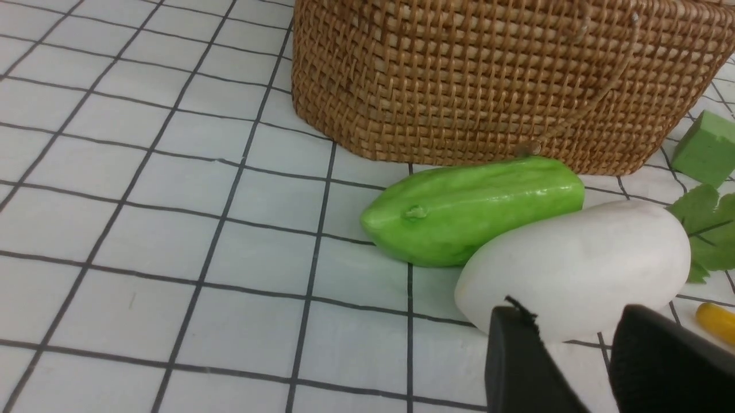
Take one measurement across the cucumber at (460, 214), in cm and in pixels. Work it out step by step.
Actual size ≈ 11.0 cm
Edges: (363, 228), (583, 198)
Apparent size = √((583 − 363)² + (228 − 198)²) = 222 px
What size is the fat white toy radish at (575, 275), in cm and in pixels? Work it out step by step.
Actual size ≈ 10.3 cm
Edges: (458, 307), (689, 244)
Apparent size = √((689 − 458)² + (307 − 244)²) = 239 px
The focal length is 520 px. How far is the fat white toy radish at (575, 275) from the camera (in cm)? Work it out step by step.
Depth = focal length × actual size ÷ apparent size = 520 × 10.3 ÷ 239 = 22.4 cm
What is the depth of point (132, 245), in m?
0.228
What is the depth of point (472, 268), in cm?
22.1
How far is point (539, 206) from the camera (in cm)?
24.6
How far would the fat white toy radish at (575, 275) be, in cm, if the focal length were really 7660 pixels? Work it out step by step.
Depth = focal length × actual size ÷ apparent size = 7660 × 10.3 ÷ 239 = 330.1 cm
